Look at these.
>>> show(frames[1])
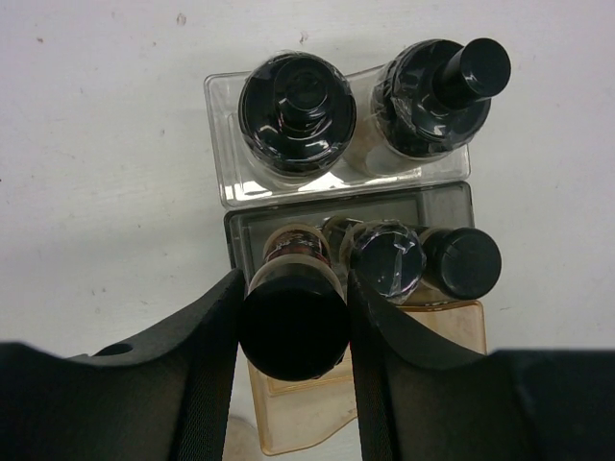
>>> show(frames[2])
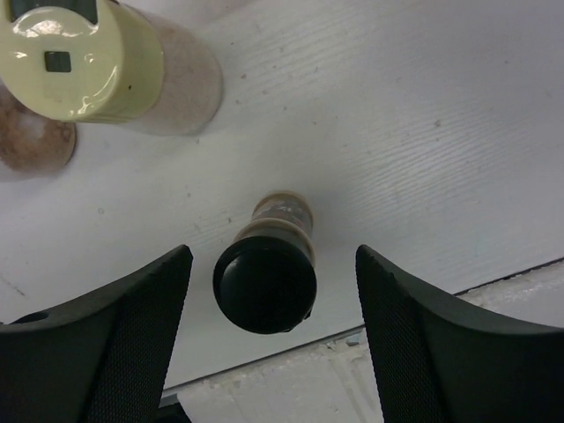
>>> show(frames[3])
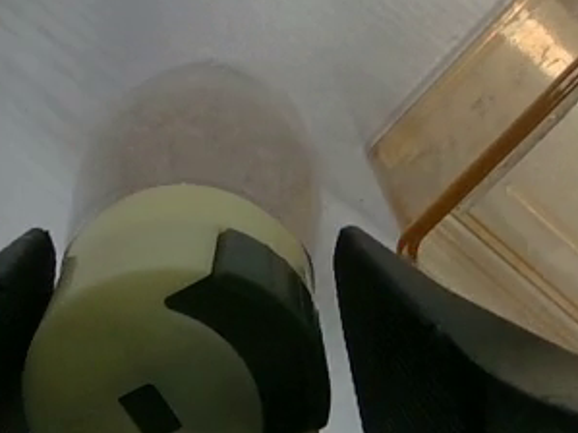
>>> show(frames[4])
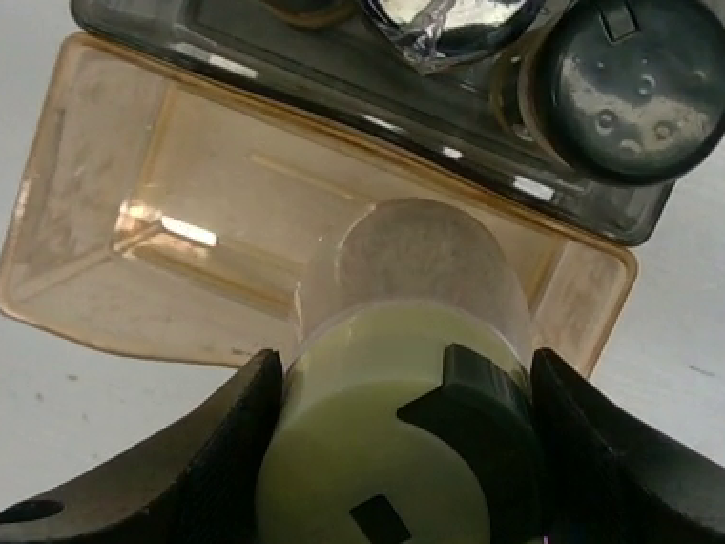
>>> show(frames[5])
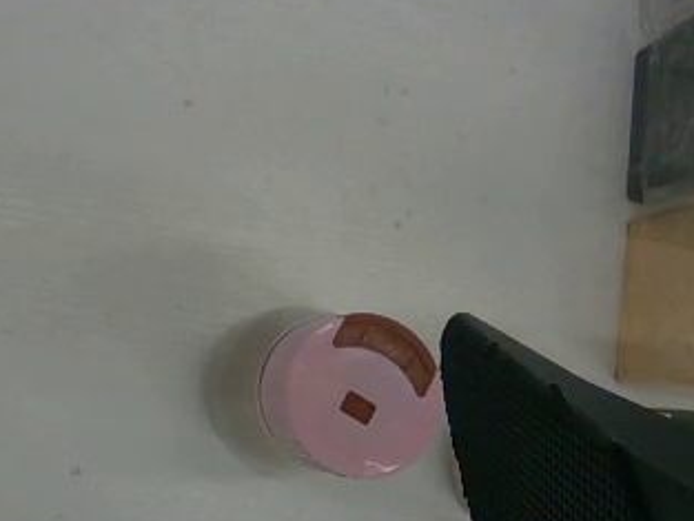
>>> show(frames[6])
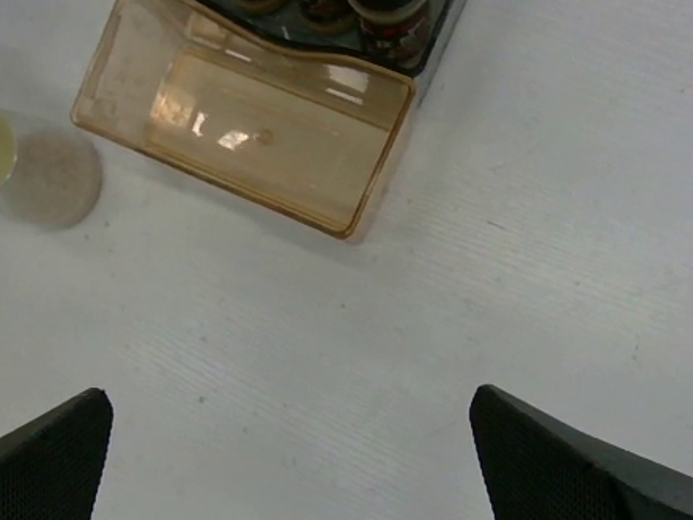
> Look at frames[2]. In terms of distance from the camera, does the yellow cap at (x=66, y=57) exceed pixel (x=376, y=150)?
no
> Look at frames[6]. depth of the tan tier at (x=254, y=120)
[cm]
Roughly 36.6 centimeters.
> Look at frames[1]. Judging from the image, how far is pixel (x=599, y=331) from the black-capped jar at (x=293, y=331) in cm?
I get 35.0 centimeters.
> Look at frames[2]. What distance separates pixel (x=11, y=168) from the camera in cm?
Close to 22.2 centimeters.
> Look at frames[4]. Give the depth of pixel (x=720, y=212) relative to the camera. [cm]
I'd say 24.9 centimeters.
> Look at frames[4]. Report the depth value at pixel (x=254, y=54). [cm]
It's about 25.0 centimeters away.
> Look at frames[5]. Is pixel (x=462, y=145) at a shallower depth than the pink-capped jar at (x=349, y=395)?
no
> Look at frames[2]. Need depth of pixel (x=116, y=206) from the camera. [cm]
That's 23.5 centimeters.
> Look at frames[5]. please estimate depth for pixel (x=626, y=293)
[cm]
Estimated at 39.6 centimeters.
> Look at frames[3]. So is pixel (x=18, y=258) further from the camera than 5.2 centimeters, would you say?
yes
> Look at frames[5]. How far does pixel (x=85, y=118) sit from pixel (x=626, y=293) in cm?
It's about 24.3 centimeters.
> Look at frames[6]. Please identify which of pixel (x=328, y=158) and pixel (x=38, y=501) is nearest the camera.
Closer: pixel (x=38, y=501)
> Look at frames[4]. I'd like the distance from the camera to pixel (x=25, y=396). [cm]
About 28.8 centimeters from the camera.
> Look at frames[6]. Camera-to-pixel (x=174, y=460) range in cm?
Roughly 35.5 centimeters.
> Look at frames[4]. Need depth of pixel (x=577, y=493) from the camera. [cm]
Approximately 7.9 centimeters.
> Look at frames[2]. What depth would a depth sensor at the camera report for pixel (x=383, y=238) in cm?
22.8 centimeters.
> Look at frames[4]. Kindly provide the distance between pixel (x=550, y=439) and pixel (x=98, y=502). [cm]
Roughly 5.7 centimeters.
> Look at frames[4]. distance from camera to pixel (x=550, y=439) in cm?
Its depth is about 10.1 centimeters.
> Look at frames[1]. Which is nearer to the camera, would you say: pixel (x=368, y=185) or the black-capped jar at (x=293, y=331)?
The black-capped jar at (x=293, y=331).
